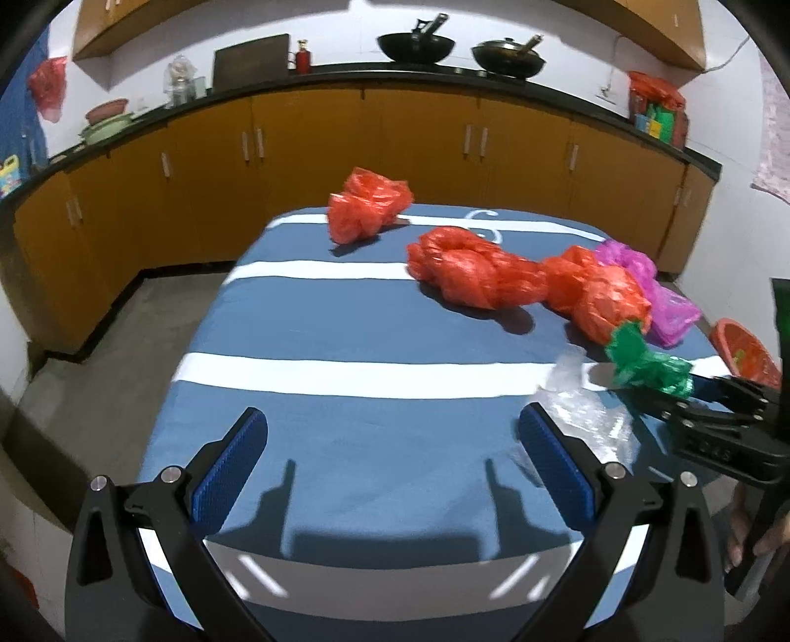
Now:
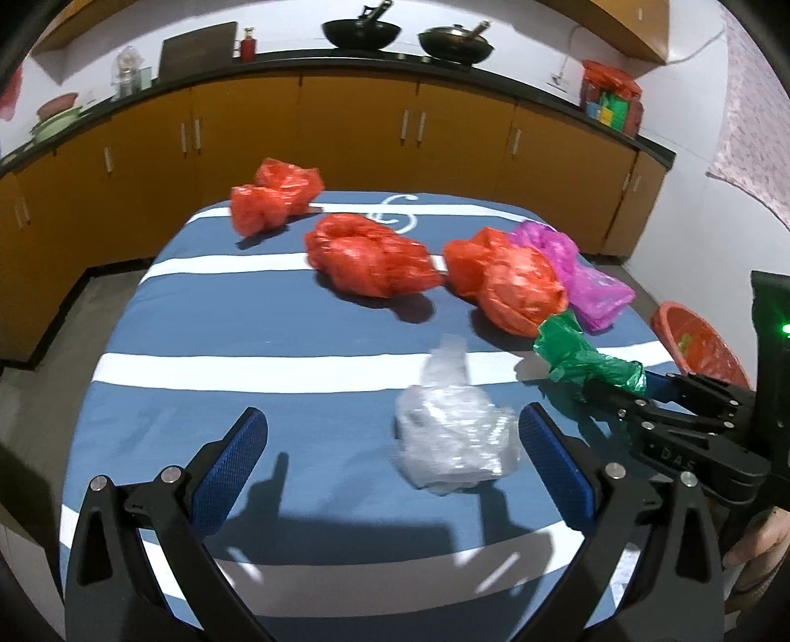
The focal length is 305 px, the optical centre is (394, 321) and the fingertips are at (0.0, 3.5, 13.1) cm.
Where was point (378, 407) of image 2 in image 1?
[496, 412]
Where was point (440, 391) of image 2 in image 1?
[564, 394]
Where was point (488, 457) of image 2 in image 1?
[610, 450]
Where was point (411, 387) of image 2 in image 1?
[539, 391]
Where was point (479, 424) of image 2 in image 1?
[599, 423]
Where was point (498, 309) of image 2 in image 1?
[597, 322]
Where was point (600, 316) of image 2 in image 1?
[673, 333]
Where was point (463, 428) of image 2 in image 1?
[586, 426]
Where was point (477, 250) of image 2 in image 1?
[571, 266]
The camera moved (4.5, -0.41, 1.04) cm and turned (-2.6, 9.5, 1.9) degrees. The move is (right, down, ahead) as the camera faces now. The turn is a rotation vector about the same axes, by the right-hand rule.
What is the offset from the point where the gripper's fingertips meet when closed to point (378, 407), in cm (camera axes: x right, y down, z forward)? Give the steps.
In image 1: (496, 412)
Lens distortion: too large to triangulate
Depth ≈ 17.5 cm
Right of the camera ≈ -1.0 cm
Down from the camera ≈ 5.1 cm
From the fingertips = (right, down, depth) − fingertips = (-1.0, 5.1, 17.5) − (0.0, 3.5, 13.1) = (-1.0, 1.6, 4.4) cm
If I closed now, would that point be between the fingertips? no
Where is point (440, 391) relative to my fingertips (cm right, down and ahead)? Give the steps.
In image 1: (564, 394)
Lens distortion: too large to triangulate
Depth ≈ 14.4 cm
Right of the camera = (x − centre x) × depth / focal length = (440 − 394) × 14.4 / 305 = 2.2 cm
Down from the camera = (y − centre y) × depth / focal length = (391 − 321) × 14.4 / 305 = 3.3 cm
From the fingertips = (right, down, depth) − fingertips = (2.2, 3.3, 14.4) − (0.0, 3.5, 13.1) = (2.2, -0.2, 1.3) cm
If I closed now, would that point be between the fingertips? maybe
